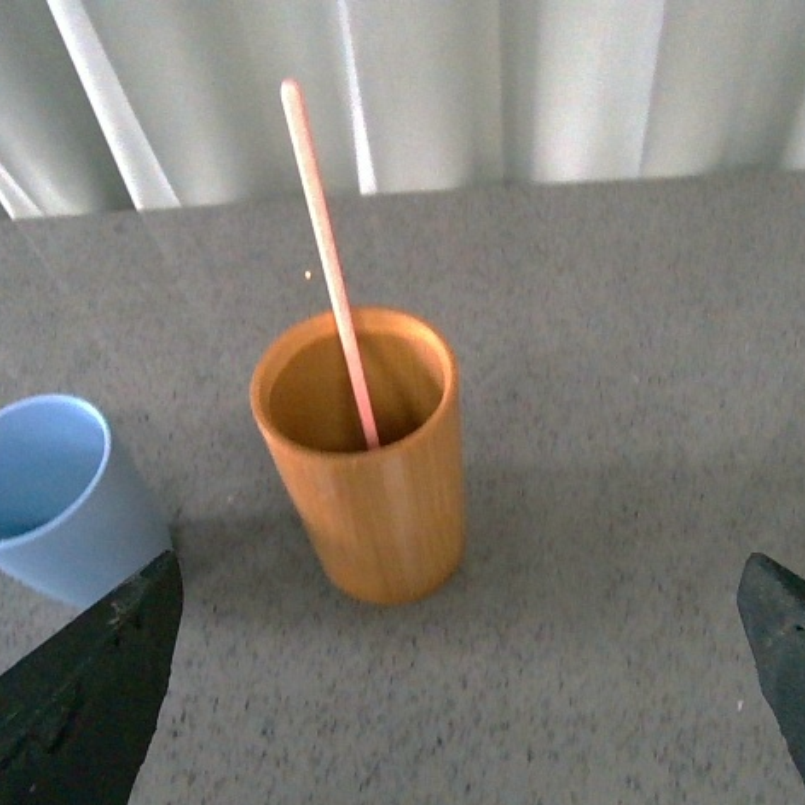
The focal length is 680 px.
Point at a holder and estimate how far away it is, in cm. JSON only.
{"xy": [365, 461], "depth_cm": 23.7}
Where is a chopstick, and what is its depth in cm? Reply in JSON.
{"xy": [330, 263], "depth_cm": 26.4}
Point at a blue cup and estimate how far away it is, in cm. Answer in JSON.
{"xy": [41, 497], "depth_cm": 33.7}
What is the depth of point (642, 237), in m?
0.48
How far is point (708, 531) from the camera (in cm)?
34.3
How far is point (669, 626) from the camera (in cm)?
31.6
